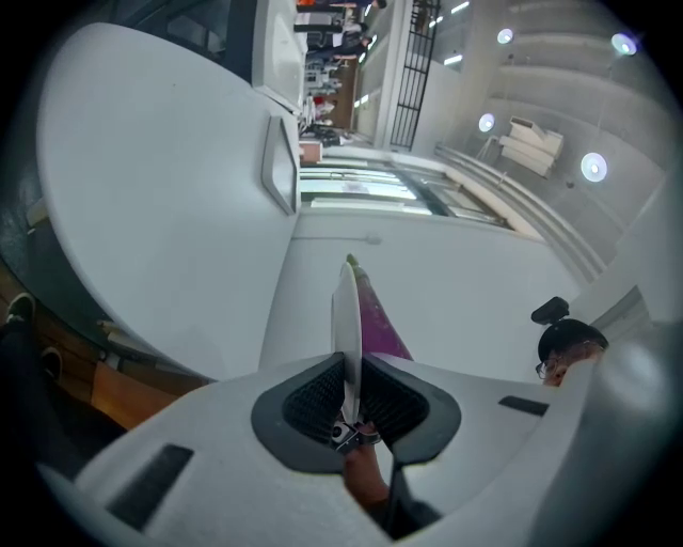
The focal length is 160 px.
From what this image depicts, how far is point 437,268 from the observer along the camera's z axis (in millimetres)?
990

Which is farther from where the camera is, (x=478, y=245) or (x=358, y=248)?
(x=478, y=245)

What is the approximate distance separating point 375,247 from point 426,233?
520 mm

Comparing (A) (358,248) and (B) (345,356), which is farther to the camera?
(A) (358,248)

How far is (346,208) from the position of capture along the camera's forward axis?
127.2 centimetres

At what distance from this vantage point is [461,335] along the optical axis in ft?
2.368

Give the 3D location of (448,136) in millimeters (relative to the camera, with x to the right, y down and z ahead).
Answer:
(3341, -4405, 3736)

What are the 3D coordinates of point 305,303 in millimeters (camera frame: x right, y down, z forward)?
(-185, 149, 739)

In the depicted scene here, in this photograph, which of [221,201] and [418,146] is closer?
[221,201]

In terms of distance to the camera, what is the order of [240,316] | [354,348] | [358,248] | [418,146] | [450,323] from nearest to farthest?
[354,348] < [240,316] < [450,323] < [358,248] < [418,146]

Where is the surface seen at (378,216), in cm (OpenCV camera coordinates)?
(27.1, -45.9, 126.5)

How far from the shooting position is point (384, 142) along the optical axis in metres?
4.109

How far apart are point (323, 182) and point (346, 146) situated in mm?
2040

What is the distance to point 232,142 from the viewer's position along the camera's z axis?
22.8cm

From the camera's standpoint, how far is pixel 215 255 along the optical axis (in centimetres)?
23.5

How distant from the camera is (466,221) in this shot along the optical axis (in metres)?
1.448

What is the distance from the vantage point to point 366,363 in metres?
0.088

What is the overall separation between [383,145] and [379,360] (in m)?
5.824

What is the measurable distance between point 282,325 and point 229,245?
18.82 inches

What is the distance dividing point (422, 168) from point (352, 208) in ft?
13.858

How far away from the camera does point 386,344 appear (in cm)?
11.1

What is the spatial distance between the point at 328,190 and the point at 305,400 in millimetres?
2458

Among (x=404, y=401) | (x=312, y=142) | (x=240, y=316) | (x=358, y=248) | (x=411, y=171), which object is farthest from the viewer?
(x=411, y=171)
